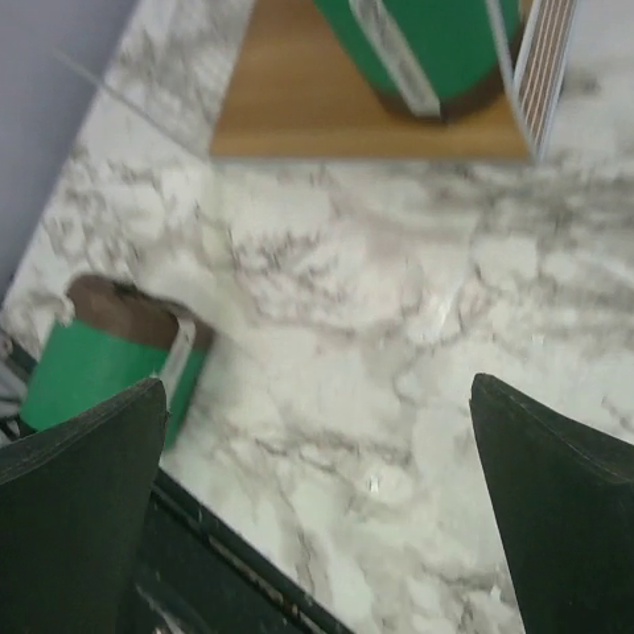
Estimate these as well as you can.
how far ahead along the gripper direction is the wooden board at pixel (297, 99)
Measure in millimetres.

Approximately 338 millimetres.

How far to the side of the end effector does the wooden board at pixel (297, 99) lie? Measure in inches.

1.0 inches left or so.

